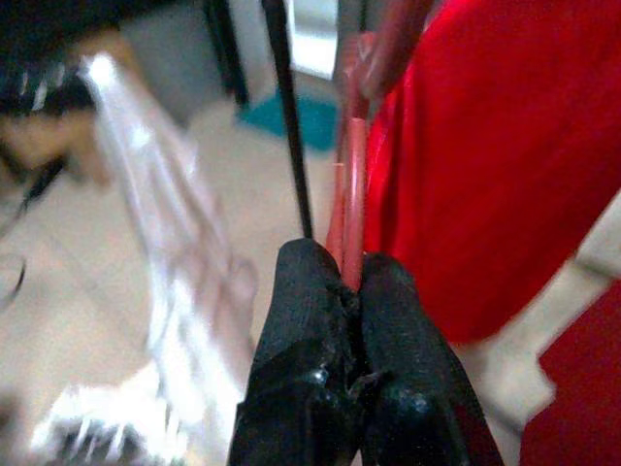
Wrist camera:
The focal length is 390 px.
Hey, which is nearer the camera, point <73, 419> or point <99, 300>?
point <73, 419>
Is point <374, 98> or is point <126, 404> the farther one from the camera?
point <126, 404>
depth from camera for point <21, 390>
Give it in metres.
0.834 metres
